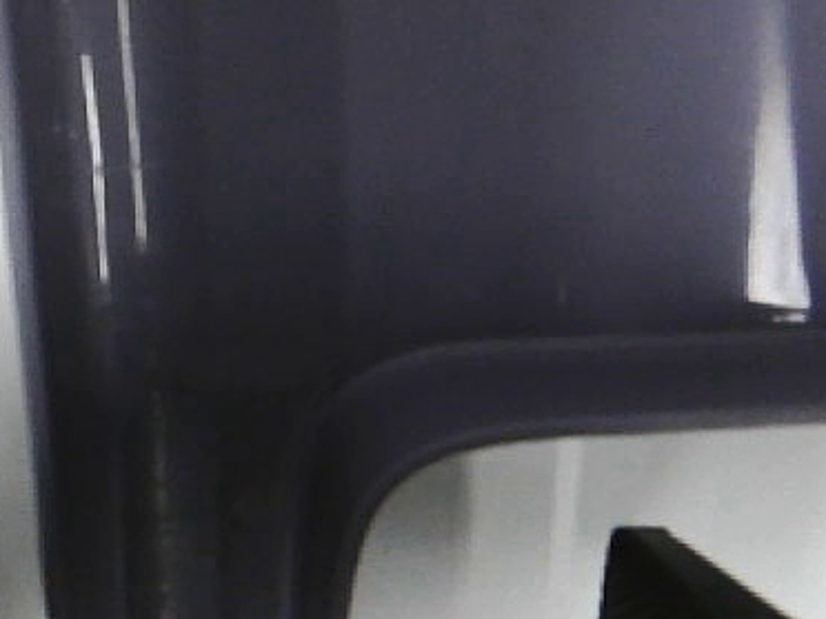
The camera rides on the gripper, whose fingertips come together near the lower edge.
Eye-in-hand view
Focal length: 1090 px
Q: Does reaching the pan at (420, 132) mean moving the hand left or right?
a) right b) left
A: a
